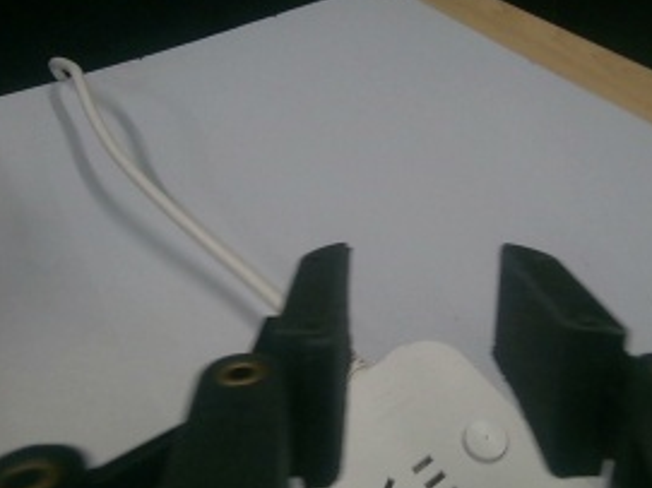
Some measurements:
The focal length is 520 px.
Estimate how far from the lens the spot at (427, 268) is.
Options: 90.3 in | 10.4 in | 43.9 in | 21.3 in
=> 10.4 in
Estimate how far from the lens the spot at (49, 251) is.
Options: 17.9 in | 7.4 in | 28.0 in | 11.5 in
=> 11.5 in
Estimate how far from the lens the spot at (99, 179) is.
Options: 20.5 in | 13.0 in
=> 13.0 in
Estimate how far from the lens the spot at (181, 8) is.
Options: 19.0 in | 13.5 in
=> 19.0 in
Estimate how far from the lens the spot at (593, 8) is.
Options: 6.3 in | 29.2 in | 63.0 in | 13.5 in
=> 63.0 in
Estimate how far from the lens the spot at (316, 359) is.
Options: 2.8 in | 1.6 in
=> 2.8 in
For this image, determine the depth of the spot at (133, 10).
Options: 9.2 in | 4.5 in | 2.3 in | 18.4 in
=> 18.4 in
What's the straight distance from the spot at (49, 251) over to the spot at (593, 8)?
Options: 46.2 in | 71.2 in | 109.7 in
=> 71.2 in
